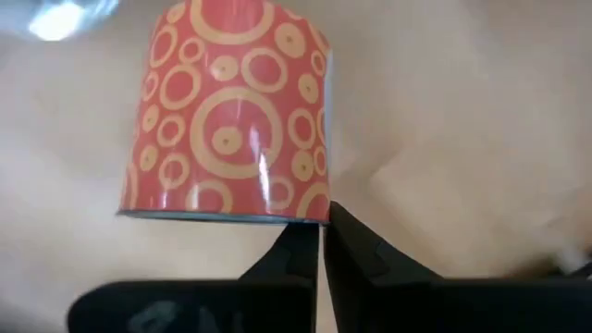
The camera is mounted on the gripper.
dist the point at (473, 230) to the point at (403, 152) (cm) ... 8.9
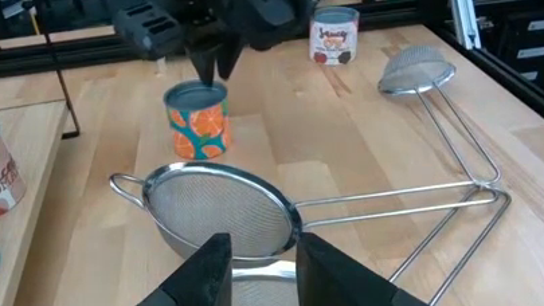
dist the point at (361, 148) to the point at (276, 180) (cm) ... 9.8
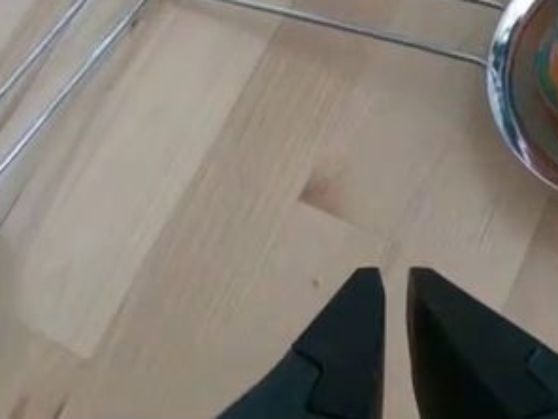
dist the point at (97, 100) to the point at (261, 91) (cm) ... 7.5
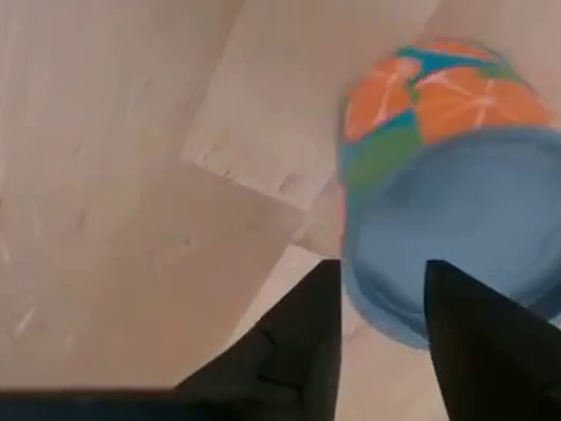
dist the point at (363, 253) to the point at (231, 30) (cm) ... 6.8
